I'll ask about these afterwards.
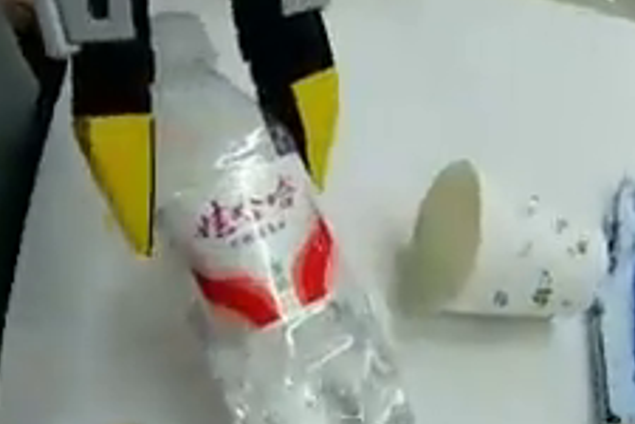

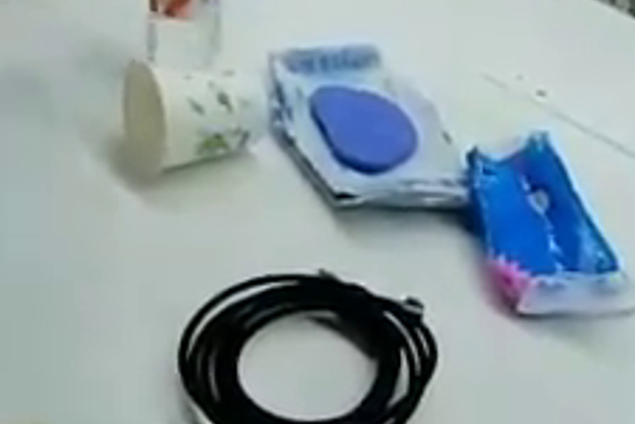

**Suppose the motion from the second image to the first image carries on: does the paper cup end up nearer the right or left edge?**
right

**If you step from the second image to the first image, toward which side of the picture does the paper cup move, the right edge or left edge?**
right edge

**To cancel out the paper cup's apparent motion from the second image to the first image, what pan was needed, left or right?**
right

